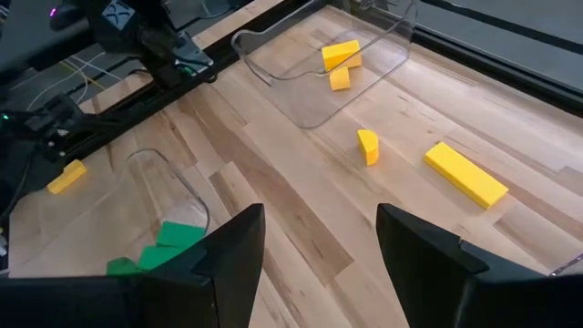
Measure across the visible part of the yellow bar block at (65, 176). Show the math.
Physical size ≈ 6.8 cm
Edges: (49, 190), (82, 164)
Size in the image = √((82 - 49)² + (190 - 164)²) = 42 px
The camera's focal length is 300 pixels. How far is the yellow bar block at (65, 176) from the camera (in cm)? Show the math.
Distance from the camera = focal length · physical size / size in the image = 300 · 6.8 / 42 = 48.6 cm
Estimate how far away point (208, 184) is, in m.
0.44
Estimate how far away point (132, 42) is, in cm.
46.3
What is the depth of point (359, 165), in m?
0.39
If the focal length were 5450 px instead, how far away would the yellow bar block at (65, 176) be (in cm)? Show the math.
Distance from the camera = focal length · physical size / size in the image = 5450 · 6.8 / 42 = 882.4 cm
